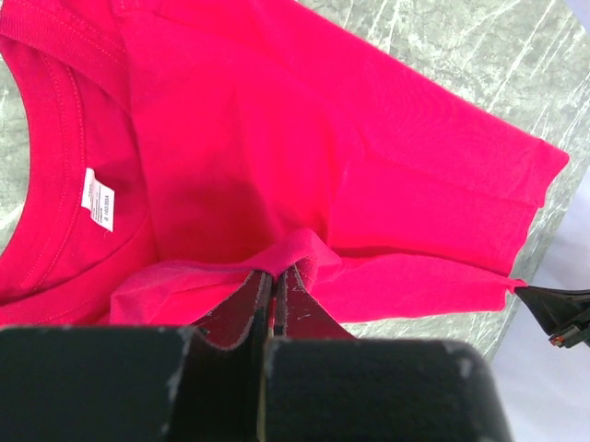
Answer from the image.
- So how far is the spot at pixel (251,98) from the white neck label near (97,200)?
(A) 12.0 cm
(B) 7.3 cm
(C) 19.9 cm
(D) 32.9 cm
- (A)
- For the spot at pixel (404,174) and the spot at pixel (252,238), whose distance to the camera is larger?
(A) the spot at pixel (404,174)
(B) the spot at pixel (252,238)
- (A)
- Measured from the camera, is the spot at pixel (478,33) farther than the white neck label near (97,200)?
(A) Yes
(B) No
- (A)
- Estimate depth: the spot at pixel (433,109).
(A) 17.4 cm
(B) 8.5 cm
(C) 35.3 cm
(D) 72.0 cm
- (C)
